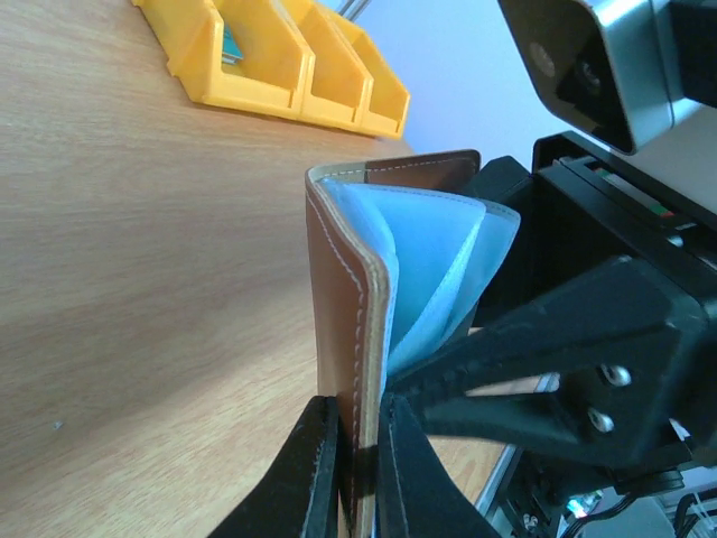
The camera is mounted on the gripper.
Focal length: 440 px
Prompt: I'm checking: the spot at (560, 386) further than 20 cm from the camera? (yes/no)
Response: No.

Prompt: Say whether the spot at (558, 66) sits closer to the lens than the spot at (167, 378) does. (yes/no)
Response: Yes.

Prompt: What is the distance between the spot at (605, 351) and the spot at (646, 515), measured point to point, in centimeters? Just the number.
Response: 69.0

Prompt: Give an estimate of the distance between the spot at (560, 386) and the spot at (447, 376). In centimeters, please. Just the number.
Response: 4.5

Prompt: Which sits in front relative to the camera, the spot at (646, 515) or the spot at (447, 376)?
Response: spot at (447, 376)

